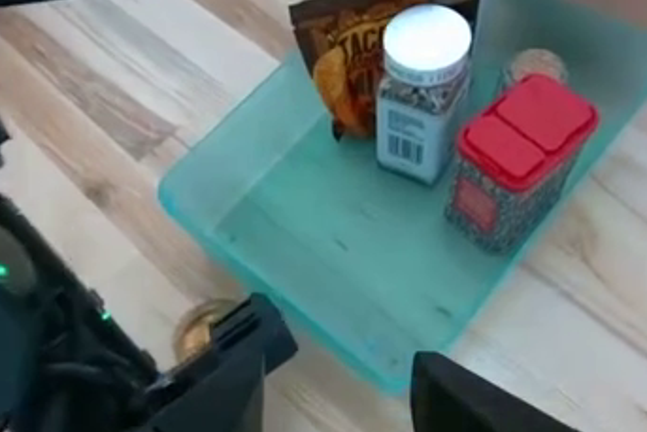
<question>Which way should the camera pan to bring the white-lidded jar at pixel <429, 34> to the middle of the frame: left or right?</question>
<answer>right</answer>
<question>If this photo were printed across a two-page spread, which page would the red-lidded jar at pixel <521, 138> be on, right or left?</question>
<answer>right</answer>
<question>Pulling a string tight with the seasoning packet at pixel <342, 19> as the anchor and the red-lidded jar at pixel <521, 138> as the far end, which way does it stretch in the image, right or left?</question>
<answer>right</answer>
